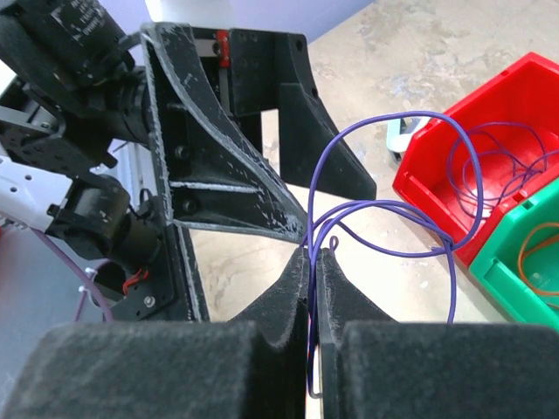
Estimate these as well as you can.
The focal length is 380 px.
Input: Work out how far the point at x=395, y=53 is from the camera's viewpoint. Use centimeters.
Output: 54.9cm
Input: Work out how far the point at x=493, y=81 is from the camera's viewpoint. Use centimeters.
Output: 34.6cm
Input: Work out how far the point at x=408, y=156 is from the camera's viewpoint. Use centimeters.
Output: 36.7cm
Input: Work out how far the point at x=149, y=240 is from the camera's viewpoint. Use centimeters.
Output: 53.0cm
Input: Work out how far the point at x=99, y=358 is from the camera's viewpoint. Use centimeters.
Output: 3.4cm
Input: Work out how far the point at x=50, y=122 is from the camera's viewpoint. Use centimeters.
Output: 28.5cm
